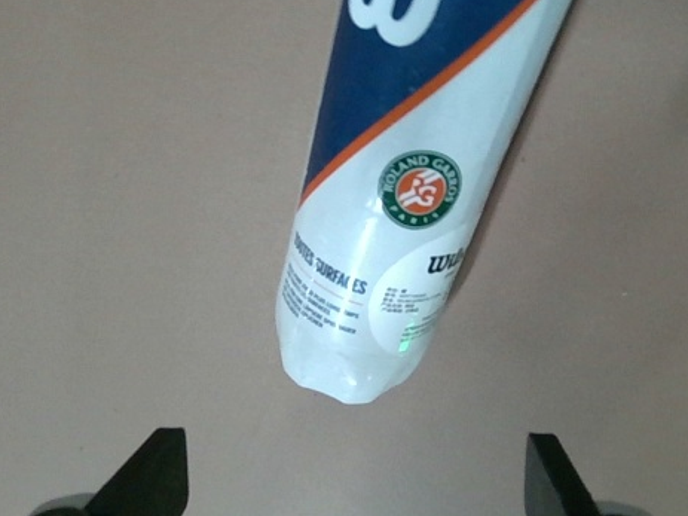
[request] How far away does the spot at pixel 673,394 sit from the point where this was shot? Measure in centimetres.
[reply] 28.6 centimetres
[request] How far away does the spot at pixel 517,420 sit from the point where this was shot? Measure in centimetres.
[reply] 32.6 centimetres
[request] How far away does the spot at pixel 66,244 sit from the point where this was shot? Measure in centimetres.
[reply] 35.8 centimetres
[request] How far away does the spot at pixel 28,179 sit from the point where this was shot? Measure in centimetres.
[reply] 34.0 centimetres
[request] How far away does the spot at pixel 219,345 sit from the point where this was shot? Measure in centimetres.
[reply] 36.5 centimetres
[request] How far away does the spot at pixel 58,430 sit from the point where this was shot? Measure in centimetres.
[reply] 46.6 centimetres
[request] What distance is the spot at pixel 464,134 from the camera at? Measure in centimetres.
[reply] 18.3 centimetres
